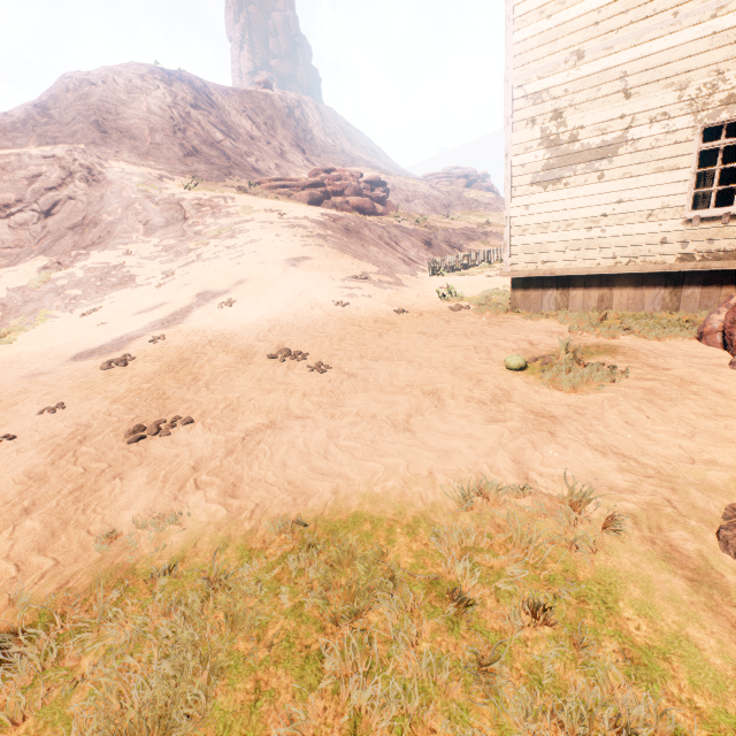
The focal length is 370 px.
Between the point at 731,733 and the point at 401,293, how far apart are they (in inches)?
500

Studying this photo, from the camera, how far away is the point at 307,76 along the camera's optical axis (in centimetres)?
7762

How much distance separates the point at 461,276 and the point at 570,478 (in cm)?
1747

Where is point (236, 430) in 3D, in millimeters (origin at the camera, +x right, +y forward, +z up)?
(-1613, 4508, -768)

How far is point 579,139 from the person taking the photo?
24.5 ft

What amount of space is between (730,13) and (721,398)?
255 inches

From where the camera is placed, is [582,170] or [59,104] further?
[59,104]

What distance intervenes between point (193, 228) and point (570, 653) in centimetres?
2331

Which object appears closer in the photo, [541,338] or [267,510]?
[267,510]

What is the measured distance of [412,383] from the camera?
5.46 metres

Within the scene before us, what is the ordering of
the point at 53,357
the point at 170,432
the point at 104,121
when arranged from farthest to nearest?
1. the point at 104,121
2. the point at 53,357
3. the point at 170,432

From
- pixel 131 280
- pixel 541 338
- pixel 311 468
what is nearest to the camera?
pixel 311 468

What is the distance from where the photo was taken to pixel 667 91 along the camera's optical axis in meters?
6.48

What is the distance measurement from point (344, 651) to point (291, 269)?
13.8m

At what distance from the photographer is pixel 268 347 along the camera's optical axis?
7984 mm

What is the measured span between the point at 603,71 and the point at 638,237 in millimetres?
3162

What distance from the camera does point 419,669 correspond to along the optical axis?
1.75 m

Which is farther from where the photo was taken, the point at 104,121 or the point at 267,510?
the point at 104,121

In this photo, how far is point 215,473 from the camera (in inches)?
142

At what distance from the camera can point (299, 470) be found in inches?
139

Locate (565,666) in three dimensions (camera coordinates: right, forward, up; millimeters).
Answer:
(934, 1743, -1414)

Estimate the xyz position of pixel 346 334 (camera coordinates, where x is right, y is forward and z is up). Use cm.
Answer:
(-51, 880, 81)

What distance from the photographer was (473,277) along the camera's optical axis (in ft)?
60.0
